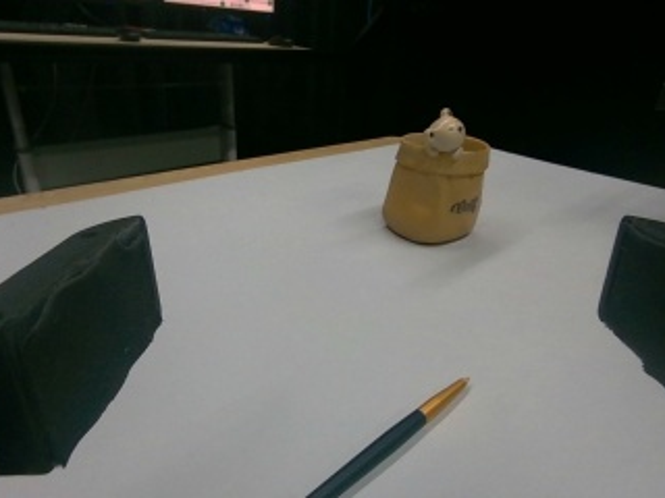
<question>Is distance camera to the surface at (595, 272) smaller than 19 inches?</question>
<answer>Yes</answer>
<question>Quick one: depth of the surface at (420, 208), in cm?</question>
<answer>Around 36.5 centimeters</answer>
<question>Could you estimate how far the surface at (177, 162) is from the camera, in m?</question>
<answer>Around 1.940 meters</answer>
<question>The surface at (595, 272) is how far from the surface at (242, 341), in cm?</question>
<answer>Around 27.8 centimeters</answer>
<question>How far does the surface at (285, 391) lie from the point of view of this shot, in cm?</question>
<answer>Around 22.2 centimeters</answer>
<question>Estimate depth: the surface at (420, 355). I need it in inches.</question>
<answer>Around 9.8 inches</answer>
